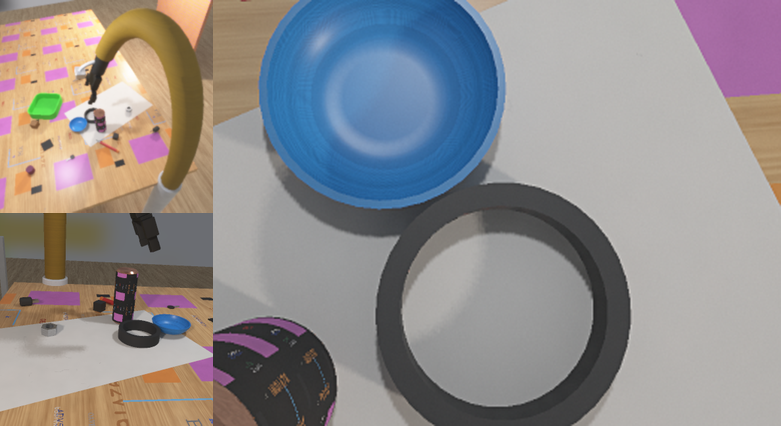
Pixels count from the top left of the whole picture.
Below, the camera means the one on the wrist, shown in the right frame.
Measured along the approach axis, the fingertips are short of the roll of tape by 151 millimetres.
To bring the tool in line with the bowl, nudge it left.
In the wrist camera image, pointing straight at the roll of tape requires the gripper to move down.
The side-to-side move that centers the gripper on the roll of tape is 37 millimetres right.
